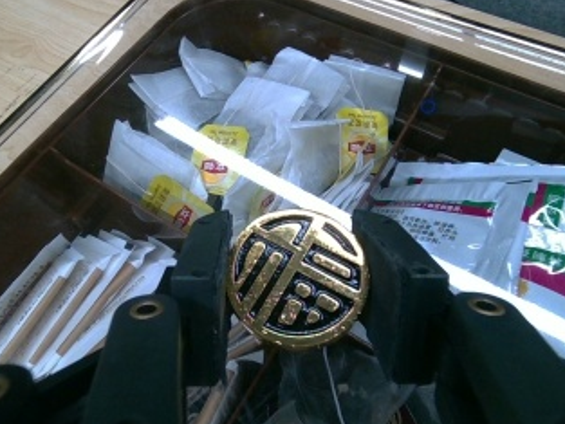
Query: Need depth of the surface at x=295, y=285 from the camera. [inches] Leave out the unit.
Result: 3.2
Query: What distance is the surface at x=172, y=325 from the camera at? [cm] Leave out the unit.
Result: 6.1
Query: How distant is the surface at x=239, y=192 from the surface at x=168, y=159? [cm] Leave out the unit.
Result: 3.9
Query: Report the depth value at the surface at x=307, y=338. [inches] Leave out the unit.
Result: 3.1
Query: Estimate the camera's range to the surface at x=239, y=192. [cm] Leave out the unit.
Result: 15.5
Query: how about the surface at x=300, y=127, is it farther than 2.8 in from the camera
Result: Yes.
